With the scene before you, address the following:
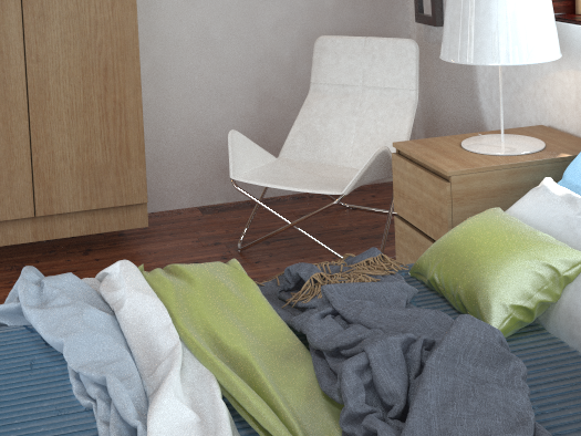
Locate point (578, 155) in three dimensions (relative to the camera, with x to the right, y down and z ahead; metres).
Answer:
(0.89, -0.19, 3.07)

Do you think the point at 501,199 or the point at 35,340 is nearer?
the point at 35,340

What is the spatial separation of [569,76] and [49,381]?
2.10 meters

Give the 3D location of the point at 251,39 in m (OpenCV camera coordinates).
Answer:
(-0.18, -0.82, 4.48)

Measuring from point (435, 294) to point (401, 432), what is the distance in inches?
36.1

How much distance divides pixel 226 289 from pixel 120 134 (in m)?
1.40

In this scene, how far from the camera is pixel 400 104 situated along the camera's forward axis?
4.02 metres

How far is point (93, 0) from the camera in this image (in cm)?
363

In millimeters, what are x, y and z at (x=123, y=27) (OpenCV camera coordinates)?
(-651, -725, 3694)

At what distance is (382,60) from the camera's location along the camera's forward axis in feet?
13.3

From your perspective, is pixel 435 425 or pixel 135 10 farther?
pixel 135 10

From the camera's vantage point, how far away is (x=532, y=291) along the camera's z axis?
2462 millimetres

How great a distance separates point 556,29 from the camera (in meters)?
3.20

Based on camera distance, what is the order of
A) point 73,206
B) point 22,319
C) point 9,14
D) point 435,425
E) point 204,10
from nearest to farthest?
point 435,425, point 22,319, point 9,14, point 73,206, point 204,10

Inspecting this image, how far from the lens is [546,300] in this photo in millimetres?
2466

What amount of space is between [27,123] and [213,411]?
1.94 m

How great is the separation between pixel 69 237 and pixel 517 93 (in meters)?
1.98

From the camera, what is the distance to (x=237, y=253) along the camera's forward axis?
401 centimetres

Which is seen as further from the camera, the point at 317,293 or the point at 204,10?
the point at 204,10

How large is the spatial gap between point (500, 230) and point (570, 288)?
0.80 ft

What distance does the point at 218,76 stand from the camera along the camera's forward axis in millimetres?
4481

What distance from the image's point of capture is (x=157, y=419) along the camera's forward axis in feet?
6.57

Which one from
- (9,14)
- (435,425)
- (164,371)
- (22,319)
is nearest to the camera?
(435,425)
